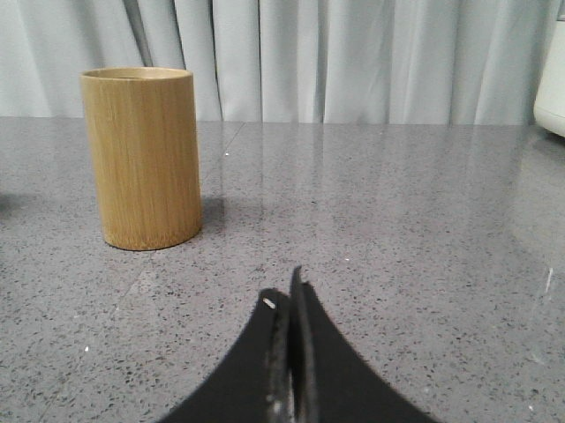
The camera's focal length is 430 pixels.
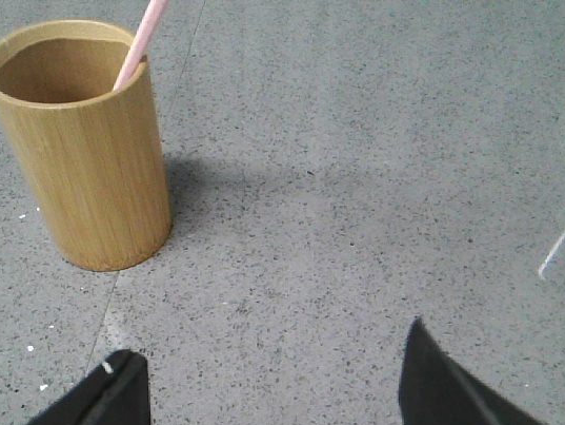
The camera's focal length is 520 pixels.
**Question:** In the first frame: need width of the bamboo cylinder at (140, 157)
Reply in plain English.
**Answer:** Probably around 8 centimetres.

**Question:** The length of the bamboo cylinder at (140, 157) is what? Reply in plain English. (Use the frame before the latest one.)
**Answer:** I'd put the bamboo cylinder at (140, 157) at 15 centimetres.

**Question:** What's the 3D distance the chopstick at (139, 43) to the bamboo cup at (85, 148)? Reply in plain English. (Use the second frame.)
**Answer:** Approximately 6 centimetres.

